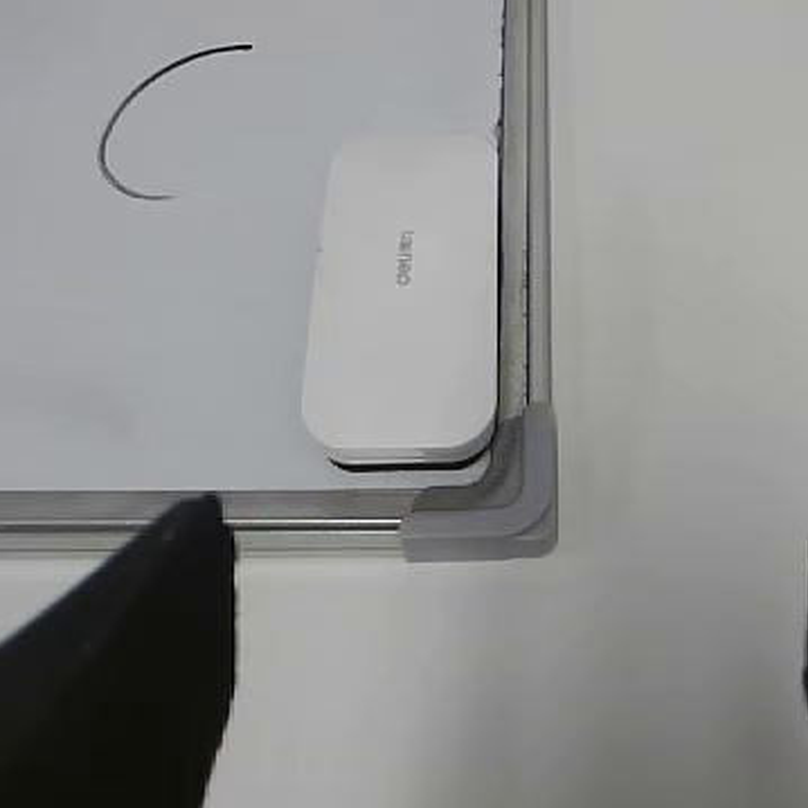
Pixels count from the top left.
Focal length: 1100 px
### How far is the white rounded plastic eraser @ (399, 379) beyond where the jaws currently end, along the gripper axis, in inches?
8.0

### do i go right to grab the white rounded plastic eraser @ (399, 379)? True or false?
false

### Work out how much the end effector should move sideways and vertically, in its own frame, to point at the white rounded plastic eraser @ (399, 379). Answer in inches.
left: 1.3 / down: 3.1

